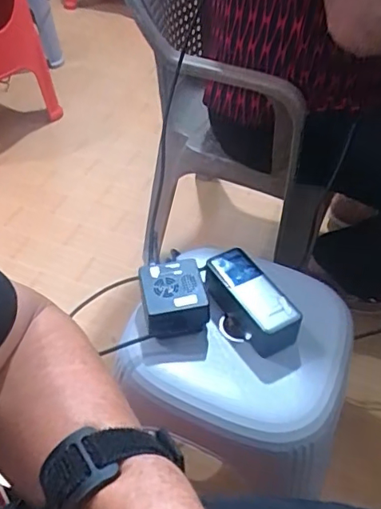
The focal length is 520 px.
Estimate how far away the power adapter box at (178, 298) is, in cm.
63.8
